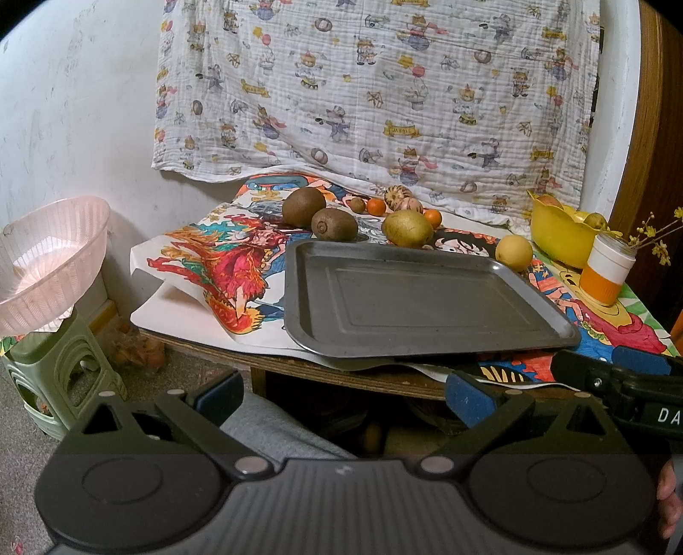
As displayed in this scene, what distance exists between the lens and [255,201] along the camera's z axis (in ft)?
1.605

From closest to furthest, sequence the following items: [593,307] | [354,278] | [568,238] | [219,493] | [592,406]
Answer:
[219,493] → [592,406] → [354,278] → [593,307] → [568,238]

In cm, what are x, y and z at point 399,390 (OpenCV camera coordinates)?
(4.2, 7.3, 23.3)

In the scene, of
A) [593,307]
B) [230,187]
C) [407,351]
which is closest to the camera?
[407,351]

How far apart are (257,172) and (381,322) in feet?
1.586

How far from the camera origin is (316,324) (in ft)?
0.840

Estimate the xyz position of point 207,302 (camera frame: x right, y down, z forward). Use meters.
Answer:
(-0.111, 0.005, 0.240)

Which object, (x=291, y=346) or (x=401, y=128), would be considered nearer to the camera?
(x=291, y=346)

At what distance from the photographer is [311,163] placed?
1.991 ft

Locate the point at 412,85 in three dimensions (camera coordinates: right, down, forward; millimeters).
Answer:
(129, -402, 495)

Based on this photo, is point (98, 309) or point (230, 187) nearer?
point (230, 187)

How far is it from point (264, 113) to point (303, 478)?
67.3 cm

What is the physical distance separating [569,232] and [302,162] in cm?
53.6

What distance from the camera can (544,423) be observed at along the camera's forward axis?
7.6 centimetres

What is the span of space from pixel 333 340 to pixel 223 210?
0.934ft

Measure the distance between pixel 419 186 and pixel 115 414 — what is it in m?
0.635

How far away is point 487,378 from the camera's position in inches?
9.00

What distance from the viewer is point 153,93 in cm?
55.1

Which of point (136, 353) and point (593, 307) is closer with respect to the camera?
point (593, 307)

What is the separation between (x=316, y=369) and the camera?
23.2cm

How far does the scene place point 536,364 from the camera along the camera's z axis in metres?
0.251

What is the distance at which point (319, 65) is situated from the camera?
49.5 centimetres

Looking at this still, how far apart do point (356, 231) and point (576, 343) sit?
30.0 centimetres
